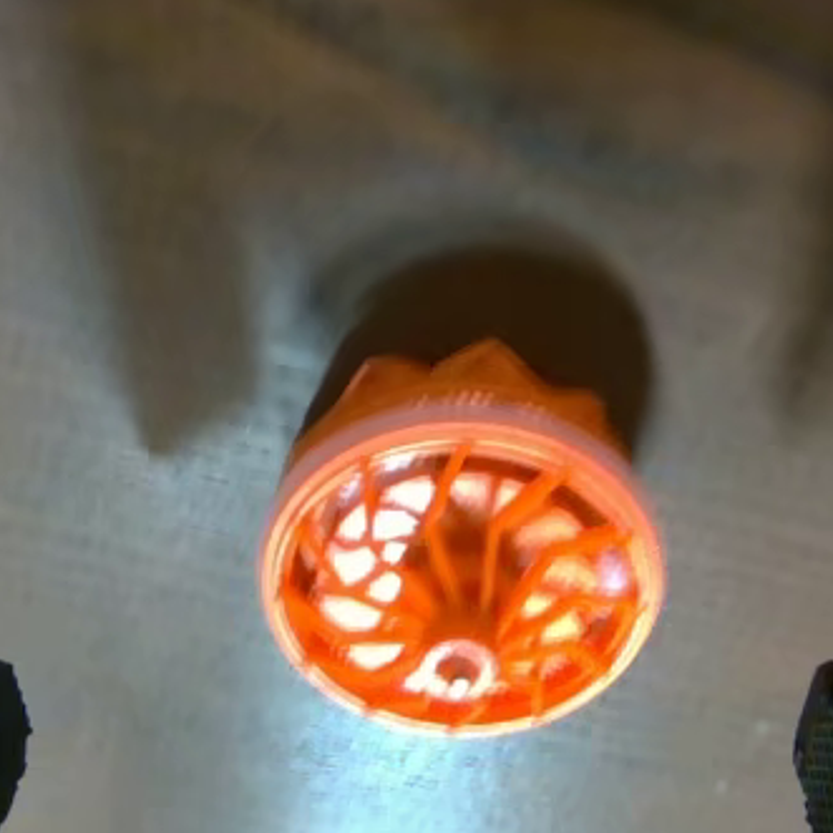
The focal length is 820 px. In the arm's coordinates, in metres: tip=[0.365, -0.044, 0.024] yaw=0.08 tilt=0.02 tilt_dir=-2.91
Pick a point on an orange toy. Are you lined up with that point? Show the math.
Orange toy: at (466, 554)
Going straight down, the gripper lands at: (390, 660)
Gap right in the image: about 0.008 m
Gap up in the image: about 0.014 m
Image right, in the arm's axes = (cos(yaw), sin(yaw)) = (cos(0.08), sin(0.08)) = (0.997, 0.080)
Image up, in the arm's axes = (-sin(yaw), cos(yaw)) = (-0.080, 0.997)
Move = gap right * image right + gap up * image up = 0.008 * (0.997, 0.080) + 0.014 * (-0.080, 0.997) = (0.007, 0.015) m
Goal = tip + move = (0.365, -0.044) + (0.007, 0.015) = (0.372, -0.029) m
Distance to move = sqrt(0.007^2 + 0.015^2) = 0.017 m
Lined up (within 0.02 m)? 0.017 < 0.02, so yes
